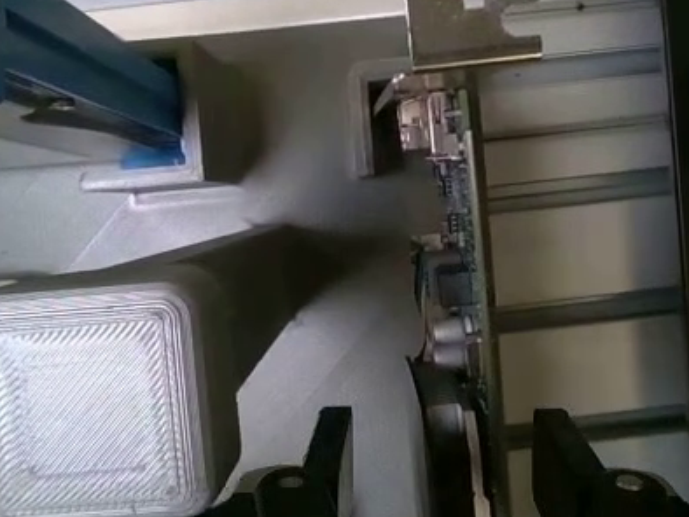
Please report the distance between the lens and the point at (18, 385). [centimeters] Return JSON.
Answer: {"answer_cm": 8.2}
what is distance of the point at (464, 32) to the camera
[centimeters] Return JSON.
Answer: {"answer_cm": 9.5}
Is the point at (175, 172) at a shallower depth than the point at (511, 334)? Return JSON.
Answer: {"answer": true}
